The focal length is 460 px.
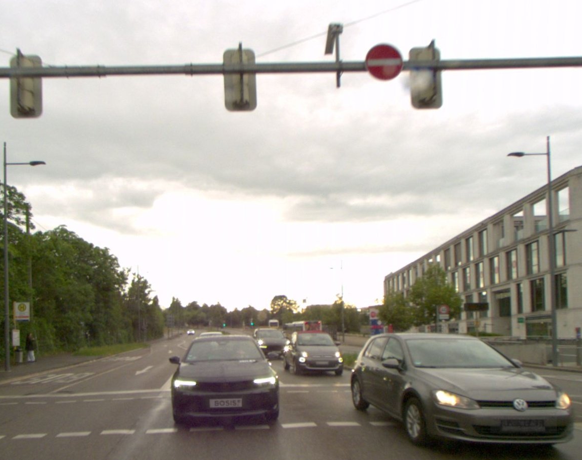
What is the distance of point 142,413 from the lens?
27.7 feet

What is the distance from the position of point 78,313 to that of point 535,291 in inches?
1824

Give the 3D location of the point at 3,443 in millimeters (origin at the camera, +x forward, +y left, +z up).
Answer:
(6175, 4593, -3311)

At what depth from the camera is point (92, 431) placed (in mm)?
6954

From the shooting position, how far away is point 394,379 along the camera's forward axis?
21.8ft

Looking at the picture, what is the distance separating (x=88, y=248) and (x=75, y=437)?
4863 centimetres

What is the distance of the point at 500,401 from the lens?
5.63 meters

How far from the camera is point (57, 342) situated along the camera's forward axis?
35.0 m

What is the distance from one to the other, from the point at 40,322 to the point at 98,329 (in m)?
13.3

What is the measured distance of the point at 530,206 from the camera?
54197 mm

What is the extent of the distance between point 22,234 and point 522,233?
54917 mm

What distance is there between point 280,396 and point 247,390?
3.12 metres

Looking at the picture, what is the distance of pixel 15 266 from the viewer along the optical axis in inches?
1007

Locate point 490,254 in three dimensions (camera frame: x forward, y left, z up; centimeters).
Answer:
(6256, -2404, -373)

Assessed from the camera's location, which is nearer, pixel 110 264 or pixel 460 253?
pixel 110 264

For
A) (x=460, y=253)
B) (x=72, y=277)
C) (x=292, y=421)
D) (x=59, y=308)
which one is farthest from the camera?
(x=460, y=253)

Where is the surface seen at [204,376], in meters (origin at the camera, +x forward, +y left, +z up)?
(6.52, 1.32, -2.18)

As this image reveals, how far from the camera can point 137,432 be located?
6.86 m

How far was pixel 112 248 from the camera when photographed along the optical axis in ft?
178

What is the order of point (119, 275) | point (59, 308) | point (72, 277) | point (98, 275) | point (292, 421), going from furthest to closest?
point (119, 275) > point (98, 275) > point (72, 277) > point (59, 308) > point (292, 421)

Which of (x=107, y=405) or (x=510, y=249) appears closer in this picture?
(x=107, y=405)

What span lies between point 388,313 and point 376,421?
35848 mm

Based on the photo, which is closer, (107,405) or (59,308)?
(107,405)
